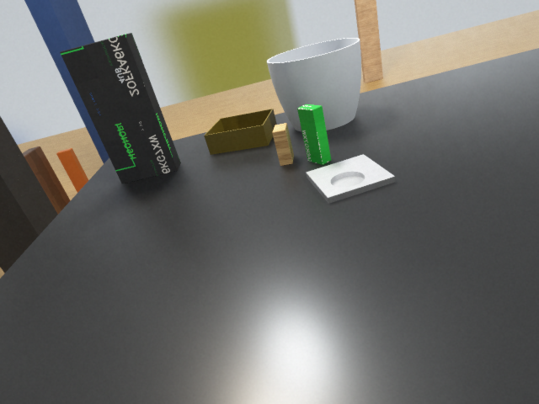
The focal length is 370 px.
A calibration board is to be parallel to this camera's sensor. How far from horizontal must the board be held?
63 degrees
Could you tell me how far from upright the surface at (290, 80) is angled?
4 degrees
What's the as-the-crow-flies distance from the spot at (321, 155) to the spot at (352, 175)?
6.5 centimetres
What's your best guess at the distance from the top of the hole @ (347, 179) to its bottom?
0.6 centimetres
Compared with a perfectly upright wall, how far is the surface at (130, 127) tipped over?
0 degrees
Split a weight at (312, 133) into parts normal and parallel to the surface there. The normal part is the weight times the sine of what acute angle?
0 degrees
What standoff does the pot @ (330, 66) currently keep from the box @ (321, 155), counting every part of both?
9.0 centimetres
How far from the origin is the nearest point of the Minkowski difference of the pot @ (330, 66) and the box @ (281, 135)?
8.2 centimetres
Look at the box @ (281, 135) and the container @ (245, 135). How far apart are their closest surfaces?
7.5 centimetres
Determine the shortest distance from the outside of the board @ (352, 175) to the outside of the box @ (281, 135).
5.9 centimetres
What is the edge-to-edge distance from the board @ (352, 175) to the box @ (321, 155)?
2.3 centimetres
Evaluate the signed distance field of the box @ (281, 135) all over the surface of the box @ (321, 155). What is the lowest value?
2.3 centimetres
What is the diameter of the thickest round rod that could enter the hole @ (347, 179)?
4.1 centimetres
